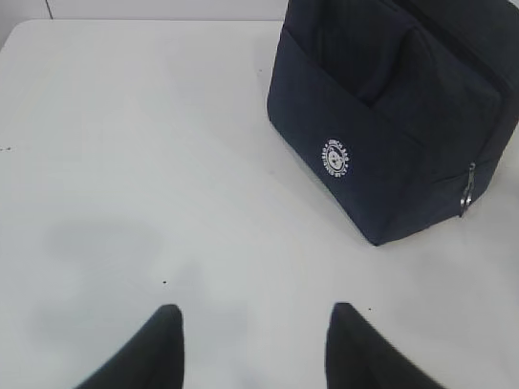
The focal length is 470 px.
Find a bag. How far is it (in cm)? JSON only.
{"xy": [398, 96], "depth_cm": 35.4}
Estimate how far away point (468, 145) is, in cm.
36.2
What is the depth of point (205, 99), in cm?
55.9
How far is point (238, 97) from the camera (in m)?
0.563
